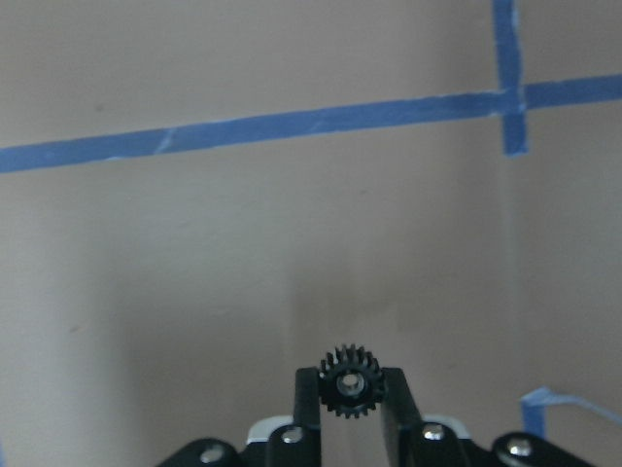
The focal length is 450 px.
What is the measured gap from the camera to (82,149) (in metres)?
0.182

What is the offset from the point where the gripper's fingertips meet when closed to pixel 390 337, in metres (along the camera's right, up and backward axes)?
(0.020, 0.014, -0.031)

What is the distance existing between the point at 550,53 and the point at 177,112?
0.149 meters

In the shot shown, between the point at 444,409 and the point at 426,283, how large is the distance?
0.056 meters

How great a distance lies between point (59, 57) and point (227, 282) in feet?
0.365

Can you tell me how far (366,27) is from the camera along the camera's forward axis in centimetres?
17.6

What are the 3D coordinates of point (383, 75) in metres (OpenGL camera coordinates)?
(0.028, 0.063, -0.178)

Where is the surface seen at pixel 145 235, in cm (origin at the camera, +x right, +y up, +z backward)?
(-7.0, 0.0, -18.7)

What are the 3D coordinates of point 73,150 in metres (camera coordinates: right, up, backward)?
(-0.097, 0.034, -0.182)

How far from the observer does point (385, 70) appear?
0.178 m

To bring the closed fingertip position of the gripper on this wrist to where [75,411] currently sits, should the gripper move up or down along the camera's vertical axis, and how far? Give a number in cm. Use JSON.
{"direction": "down", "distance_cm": 1.9}

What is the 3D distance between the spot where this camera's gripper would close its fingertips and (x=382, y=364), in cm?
3.7

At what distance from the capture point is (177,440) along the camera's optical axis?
0.649 ft

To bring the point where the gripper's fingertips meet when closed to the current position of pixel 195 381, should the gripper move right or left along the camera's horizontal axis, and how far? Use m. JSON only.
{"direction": "left", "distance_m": 0.063}

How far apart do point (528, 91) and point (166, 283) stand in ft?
0.544

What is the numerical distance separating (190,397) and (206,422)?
0.013 m

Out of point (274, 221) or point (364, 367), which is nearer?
point (364, 367)

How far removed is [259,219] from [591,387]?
159mm

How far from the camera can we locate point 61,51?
0.177 meters

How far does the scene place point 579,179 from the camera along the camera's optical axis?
183 mm

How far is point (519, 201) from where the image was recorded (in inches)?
7.24

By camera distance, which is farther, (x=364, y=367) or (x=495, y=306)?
(x=495, y=306)

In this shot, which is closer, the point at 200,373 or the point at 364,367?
the point at 364,367

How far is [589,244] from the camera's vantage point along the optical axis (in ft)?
0.610

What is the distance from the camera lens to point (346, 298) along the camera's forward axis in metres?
0.189
